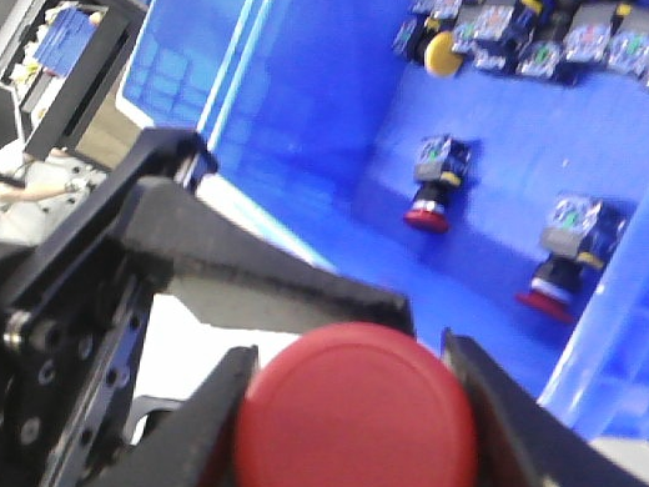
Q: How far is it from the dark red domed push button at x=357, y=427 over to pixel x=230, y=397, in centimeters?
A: 2.1
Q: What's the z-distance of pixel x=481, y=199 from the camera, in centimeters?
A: 49.1
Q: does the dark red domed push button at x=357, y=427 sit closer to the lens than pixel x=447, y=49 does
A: yes
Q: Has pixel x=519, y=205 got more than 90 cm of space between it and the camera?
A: no
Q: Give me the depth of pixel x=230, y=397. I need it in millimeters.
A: 94
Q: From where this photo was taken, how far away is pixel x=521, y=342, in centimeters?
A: 42.3
